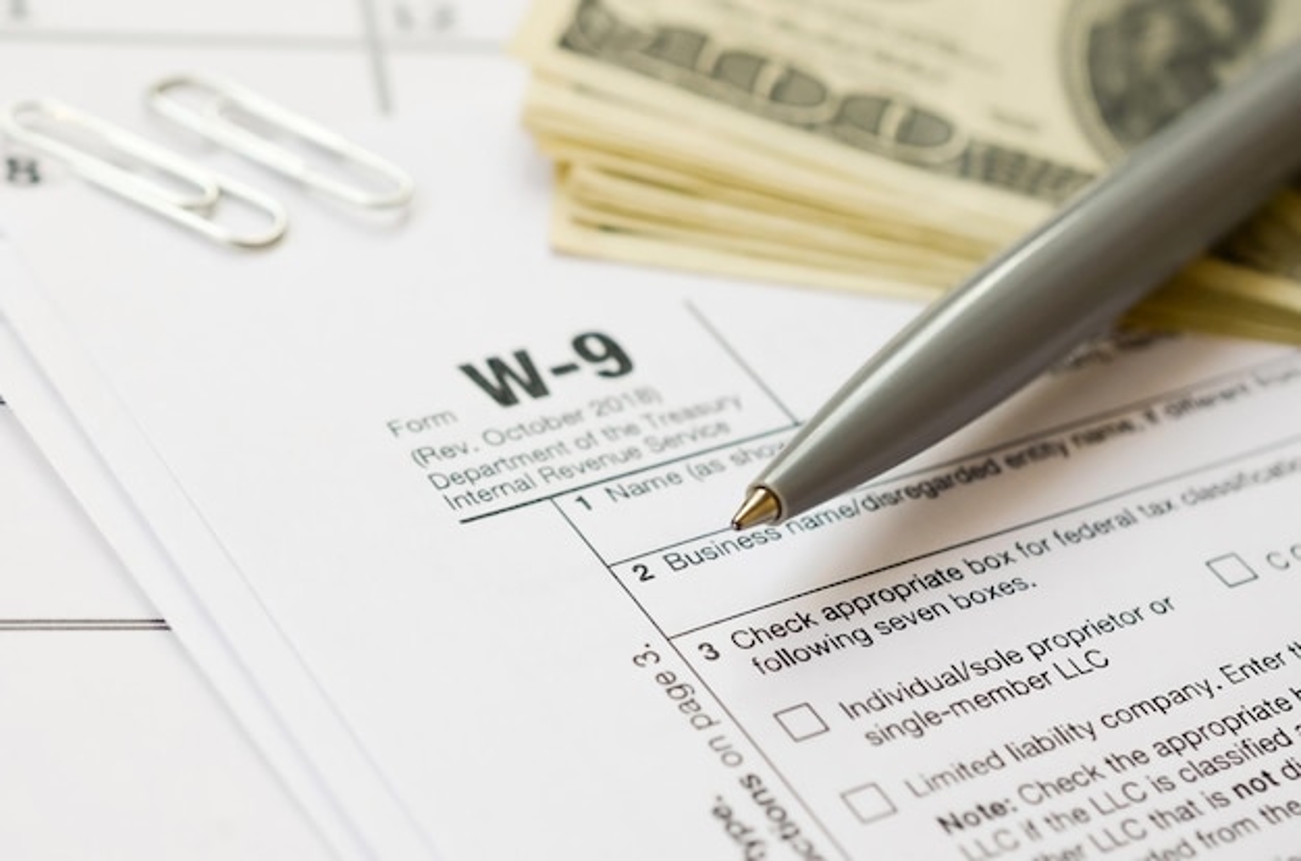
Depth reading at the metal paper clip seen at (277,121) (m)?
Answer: around 0.255m
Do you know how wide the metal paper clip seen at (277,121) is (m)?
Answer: around 0.006m
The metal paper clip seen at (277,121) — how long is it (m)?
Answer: around 0.029m
